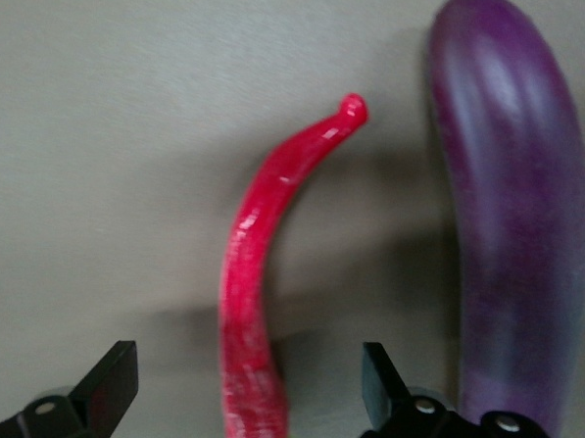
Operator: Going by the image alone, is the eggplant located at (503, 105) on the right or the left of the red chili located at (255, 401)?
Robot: right
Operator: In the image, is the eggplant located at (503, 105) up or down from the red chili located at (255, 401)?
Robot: up
